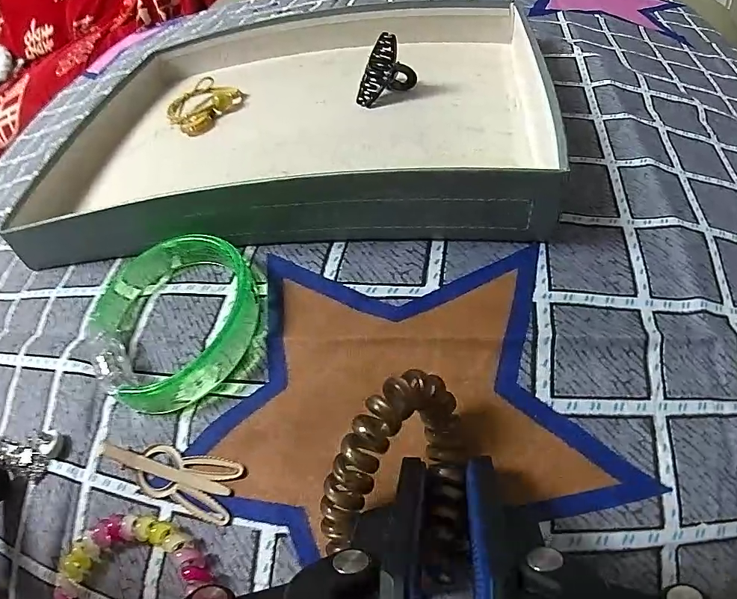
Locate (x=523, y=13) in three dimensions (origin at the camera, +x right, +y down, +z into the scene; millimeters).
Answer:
(89, -186, 241)

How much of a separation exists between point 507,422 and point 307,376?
6.6 cm

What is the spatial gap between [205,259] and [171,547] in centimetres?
11.6

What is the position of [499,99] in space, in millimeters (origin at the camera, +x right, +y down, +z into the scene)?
(69, -114, 235)

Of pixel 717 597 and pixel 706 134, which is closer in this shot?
pixel 717 597

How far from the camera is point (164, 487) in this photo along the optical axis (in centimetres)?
13.4

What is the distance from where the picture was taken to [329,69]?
28.3cm

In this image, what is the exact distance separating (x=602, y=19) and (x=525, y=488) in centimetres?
40.8

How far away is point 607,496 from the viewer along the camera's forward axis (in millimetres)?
109

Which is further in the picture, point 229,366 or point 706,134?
point 706,134

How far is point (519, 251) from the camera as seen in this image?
0.549ft

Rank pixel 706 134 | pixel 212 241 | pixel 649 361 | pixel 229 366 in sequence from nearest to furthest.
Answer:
1. pixel 649 361
2. pixel 229 366
3. pixel 212 241
4. pixel 706 134

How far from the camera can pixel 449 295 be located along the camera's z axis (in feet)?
0.52

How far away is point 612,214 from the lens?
0.569 feet

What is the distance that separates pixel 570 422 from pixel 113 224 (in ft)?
0.66

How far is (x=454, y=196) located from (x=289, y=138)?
11.7 cm

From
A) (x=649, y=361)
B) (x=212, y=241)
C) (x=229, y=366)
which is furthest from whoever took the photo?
(x=212, y=241)

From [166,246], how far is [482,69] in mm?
211

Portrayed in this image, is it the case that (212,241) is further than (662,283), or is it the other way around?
(212,241)

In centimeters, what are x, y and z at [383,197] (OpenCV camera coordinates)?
(0.4, -3.6, 16.0)

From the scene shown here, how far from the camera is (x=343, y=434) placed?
0.14 meters

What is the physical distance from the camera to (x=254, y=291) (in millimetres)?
168

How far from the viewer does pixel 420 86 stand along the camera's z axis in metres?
0.25
